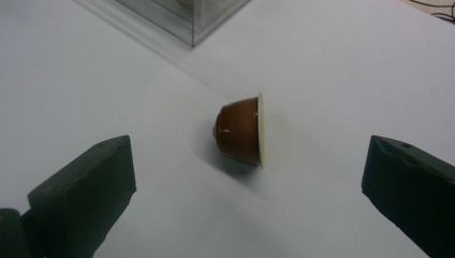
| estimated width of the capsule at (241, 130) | 3.3 cm |
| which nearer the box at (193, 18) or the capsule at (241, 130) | The capsule |
